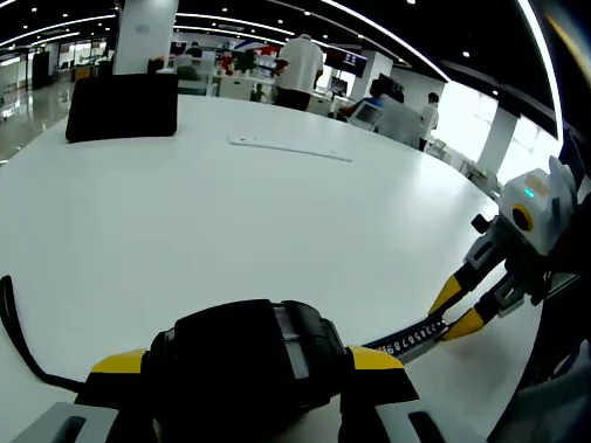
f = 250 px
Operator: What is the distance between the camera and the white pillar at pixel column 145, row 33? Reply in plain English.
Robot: 9.9 feet.
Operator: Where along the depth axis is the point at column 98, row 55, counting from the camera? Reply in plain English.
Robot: It's about 10.3 feet away.
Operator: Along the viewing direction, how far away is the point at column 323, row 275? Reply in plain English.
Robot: About 0.7 feet.
